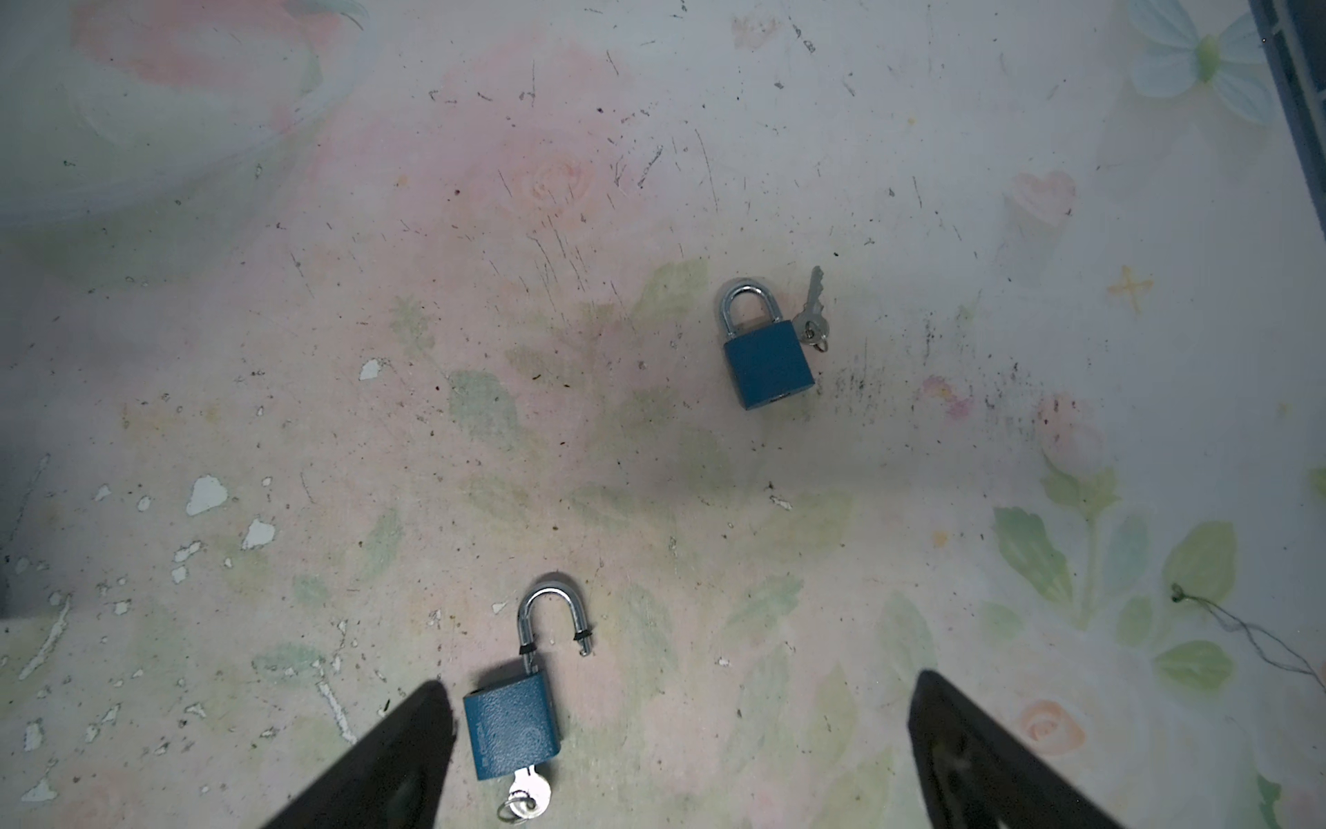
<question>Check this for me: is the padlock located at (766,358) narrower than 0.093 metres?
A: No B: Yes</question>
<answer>B</answer>
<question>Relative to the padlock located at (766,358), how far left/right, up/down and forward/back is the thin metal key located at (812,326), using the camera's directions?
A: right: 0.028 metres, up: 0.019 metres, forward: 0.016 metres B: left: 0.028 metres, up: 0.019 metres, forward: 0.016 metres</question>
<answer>A</answer>
